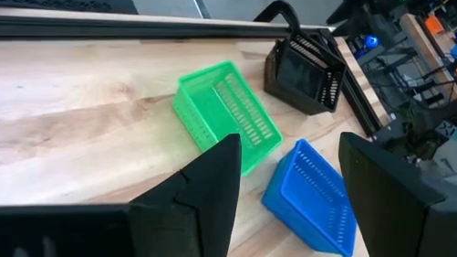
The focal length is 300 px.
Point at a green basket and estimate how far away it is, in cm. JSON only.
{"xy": [220, 110], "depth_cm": 48.0}
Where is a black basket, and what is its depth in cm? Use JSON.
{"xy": [303, 69], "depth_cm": 69.1}
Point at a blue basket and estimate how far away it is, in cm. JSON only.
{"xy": [306, 198], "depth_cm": 49.5}
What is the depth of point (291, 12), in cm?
71.3
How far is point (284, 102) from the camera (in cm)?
60.4
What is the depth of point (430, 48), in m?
1.899
